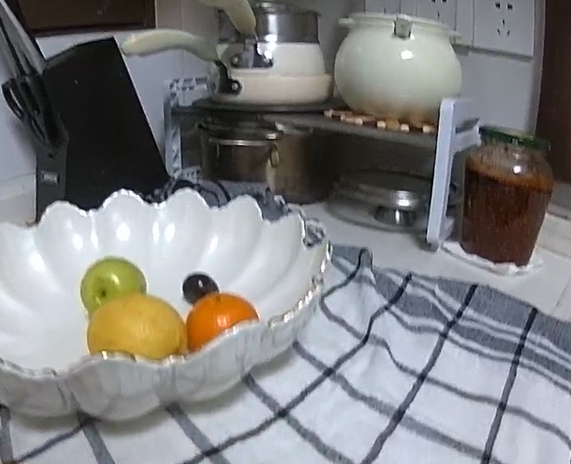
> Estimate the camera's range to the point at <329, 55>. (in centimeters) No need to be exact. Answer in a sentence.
It's about 72 centimetres away.
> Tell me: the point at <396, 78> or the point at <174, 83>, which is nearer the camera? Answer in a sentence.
The closer one is the point at <396, 78>.
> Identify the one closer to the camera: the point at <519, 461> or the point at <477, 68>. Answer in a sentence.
That's the point at <519, 461>.
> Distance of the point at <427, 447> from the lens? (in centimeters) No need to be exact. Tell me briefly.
About 25 centimetres from the camera.
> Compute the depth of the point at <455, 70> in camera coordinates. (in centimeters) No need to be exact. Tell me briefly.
55 centimetres, roughly.
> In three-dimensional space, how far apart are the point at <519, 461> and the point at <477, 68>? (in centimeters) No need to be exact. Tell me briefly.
Approximately 53 centimetres.
